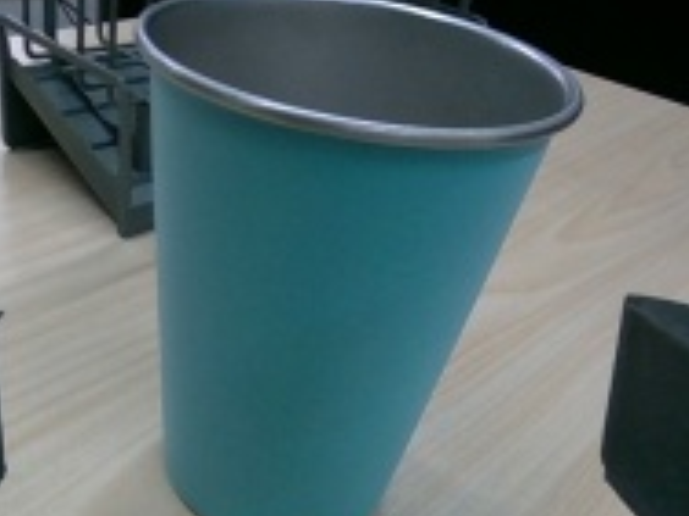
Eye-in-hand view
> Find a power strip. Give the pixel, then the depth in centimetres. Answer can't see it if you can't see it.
can't see it
> Say the depth of pixel (42,451). A rough figure will do.
About 20 centimetres.
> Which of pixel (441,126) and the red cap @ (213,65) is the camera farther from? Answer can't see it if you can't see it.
can't see it
> The cup @ (346,272) is how far from the camera? A rough figure will do. Answer can't see it if you can't see it.
About 14 centimetres.
